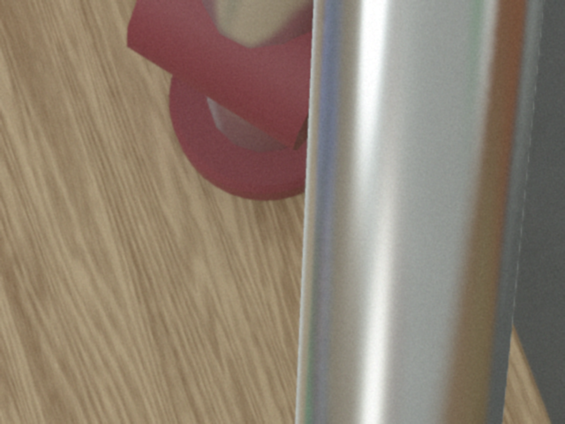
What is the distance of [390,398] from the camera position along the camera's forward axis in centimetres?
39.0

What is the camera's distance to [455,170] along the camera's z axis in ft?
1.209

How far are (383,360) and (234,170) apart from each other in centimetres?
39.7

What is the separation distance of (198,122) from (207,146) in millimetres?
15

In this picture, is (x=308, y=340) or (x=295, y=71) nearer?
(x=308, y=340)

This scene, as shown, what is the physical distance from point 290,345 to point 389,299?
417 mm

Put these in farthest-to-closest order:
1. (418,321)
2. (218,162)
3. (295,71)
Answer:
(218,162) > (295,71) > (418,321)

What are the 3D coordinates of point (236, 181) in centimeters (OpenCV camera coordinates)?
(-2.6, -1.7, 77.4)

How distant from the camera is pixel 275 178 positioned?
30.46 inches

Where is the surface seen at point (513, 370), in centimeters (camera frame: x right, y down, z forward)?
(13.4, 9.2, 79.1)

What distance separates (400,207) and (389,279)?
0.022m

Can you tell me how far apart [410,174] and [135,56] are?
476 mm

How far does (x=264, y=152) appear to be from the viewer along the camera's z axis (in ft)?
2.546

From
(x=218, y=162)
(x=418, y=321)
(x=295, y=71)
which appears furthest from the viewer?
(x=218, y=162)

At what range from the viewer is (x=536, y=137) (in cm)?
154.7

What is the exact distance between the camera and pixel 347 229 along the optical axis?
38.2 centimetres

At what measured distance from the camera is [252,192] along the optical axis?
2.547ft

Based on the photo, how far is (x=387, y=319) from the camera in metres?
0.383

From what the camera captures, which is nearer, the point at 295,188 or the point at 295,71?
the point at 295,71

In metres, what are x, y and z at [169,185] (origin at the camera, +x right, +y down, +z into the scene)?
(-0.067, -0.015, 0.809)

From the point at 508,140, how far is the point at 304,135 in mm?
267

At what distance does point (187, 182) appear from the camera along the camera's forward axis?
31.86 inches
